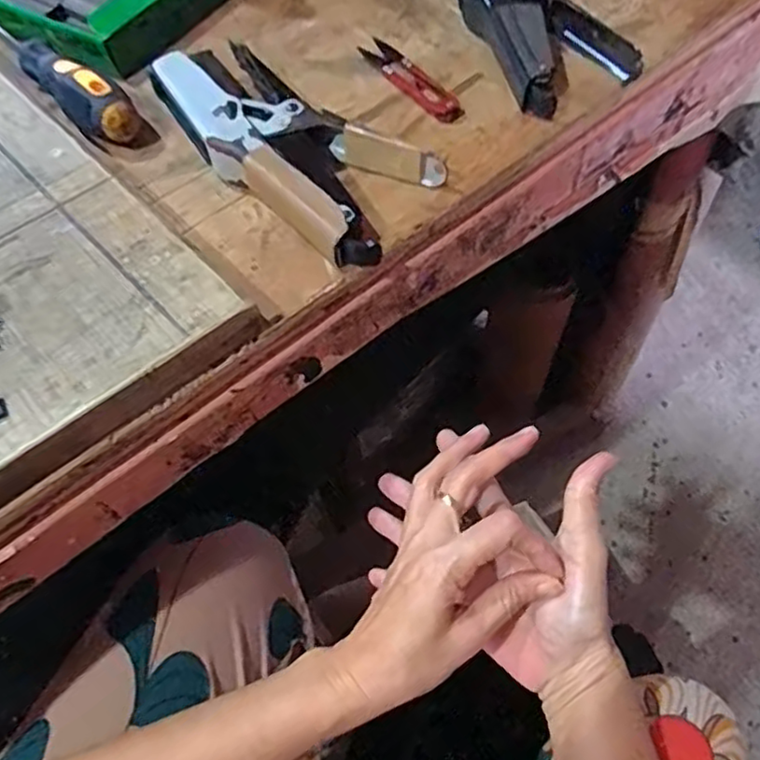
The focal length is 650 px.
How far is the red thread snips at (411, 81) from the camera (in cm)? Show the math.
Endpoints: (359, 46), (457, 120)
Physical span ≈ 8.4 cm
Span in pixels = √((457 − 359)² + (120 − 46)²) = 123 px
Distance = focal length × physical span / span in pixels = 650 × 8.4 / 123 = 44.4 cm
